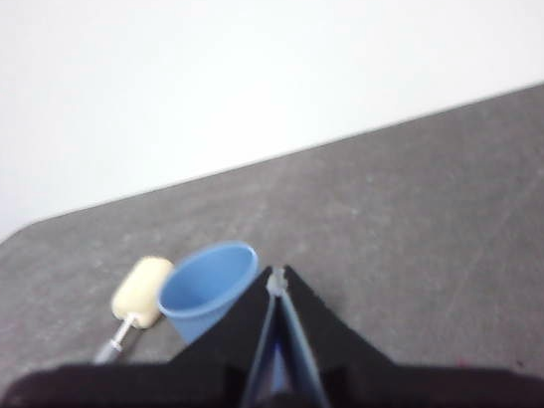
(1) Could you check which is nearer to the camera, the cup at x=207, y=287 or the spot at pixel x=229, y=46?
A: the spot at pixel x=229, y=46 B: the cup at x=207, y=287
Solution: B
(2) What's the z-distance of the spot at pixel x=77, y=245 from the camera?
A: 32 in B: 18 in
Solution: A
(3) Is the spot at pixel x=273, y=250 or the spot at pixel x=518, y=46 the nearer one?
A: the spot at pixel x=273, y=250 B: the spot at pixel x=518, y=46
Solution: A
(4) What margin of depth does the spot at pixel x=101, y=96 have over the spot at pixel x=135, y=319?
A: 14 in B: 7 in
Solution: A
